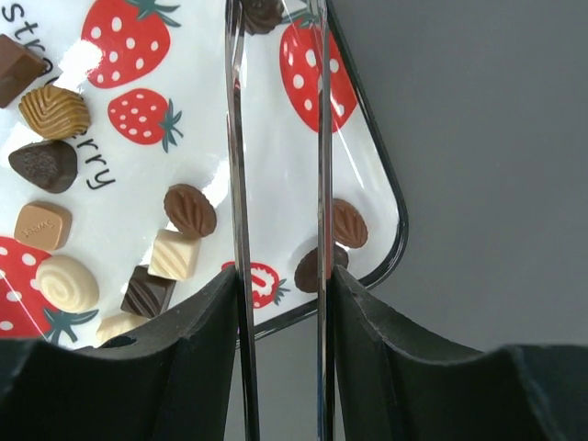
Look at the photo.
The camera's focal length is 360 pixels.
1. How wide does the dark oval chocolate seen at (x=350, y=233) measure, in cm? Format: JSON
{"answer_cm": 1.9}
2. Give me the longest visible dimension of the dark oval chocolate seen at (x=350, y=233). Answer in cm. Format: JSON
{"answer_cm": 2.7}
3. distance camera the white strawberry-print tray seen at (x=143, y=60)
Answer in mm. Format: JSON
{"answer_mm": 205}
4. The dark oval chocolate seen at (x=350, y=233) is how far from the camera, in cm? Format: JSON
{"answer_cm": 22.3}
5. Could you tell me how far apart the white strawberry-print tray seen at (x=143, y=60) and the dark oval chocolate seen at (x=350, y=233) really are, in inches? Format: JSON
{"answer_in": 6.2}
